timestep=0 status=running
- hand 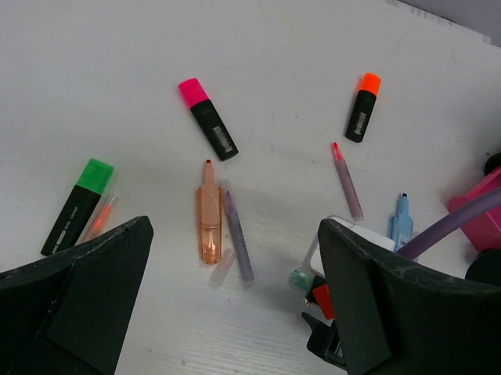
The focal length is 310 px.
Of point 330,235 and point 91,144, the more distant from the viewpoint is point 91,144.
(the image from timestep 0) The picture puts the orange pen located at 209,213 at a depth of 33.1cm.
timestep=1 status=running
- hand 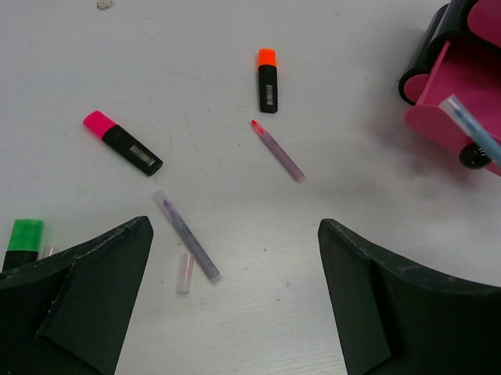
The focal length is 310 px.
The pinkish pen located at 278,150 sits 39.3cm from the camera.
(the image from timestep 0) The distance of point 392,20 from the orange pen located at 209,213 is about 43.8cm.
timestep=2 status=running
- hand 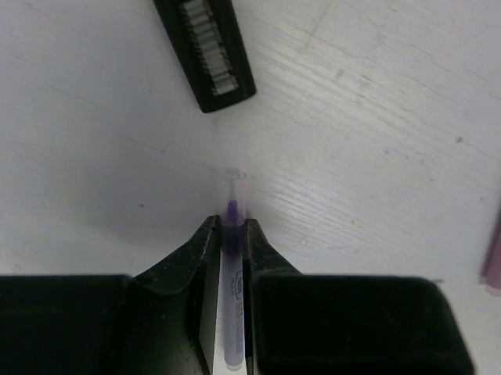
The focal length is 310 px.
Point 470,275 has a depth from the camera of 17.2cm.
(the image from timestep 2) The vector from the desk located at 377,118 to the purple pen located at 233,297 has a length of 11.1cm.
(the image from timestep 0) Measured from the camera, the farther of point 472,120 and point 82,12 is point 472,120.
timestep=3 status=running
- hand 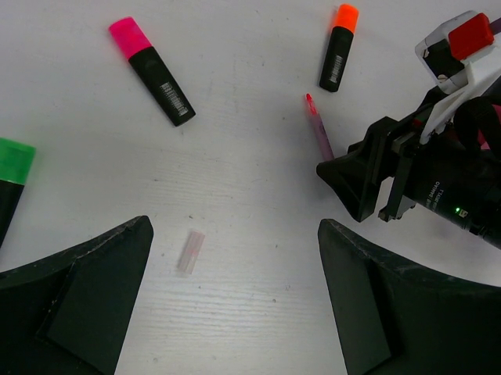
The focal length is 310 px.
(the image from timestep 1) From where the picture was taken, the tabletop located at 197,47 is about 45.0cm away.
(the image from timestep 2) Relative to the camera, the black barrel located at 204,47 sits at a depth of 10.9cm.
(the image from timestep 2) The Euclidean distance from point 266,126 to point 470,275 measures 14.6cm.
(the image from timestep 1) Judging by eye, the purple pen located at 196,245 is 33.2cm from the camera.
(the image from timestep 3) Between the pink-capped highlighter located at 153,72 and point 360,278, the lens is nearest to point 360,278.
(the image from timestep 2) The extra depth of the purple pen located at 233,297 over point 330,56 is 3.4cm.
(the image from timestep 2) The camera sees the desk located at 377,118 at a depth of 13.5cm.
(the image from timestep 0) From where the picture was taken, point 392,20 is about 49.1cm away.
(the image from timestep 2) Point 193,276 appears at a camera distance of 7.7cm.
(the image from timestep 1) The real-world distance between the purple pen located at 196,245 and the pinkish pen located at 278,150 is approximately 15.8cm.
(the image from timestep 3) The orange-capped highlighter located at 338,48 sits 35.0cm from the camera.
